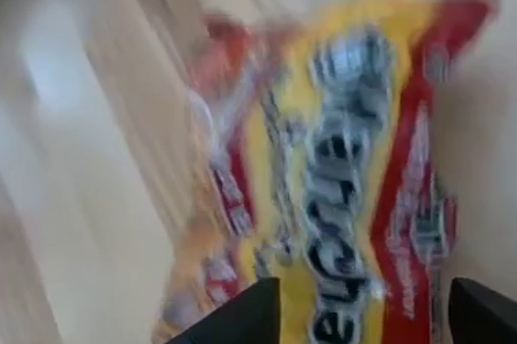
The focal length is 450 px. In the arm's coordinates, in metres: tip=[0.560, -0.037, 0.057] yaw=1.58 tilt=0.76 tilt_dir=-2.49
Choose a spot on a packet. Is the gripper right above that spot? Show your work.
Packet: at (342, 274)
Spot straight below the gripper: (375, 299)
Gap right in the picture ~ -0.007 m
Gap up in the picture ~ 0.007 m
Picture right, in the arm's axes = (cos(yaw), sin(yaw)) = (cos(1.58), sin(1.58)) = (-0.009, 1.000)
Picture up, in the arm's axes = (-sin(yaw), cos(yaw)) = (-1.000, -0.009)
Move = gap right * picture right + gap up * picture up = -0.007 * (-0.009, 1.000) + 0.007 * (-1.000, -0.009) = (-0.007, -0.007) m
Goal = tip + move = (0.560, -0.037) + (-0.007, -0.007) = (0.553, -0.044) m
Distance to move = sqrt((-0.007)**2 + (-0.007)**2) = 0.010 m
Lined up (within 0.02 m)? 0.010 < 0.02, so yes
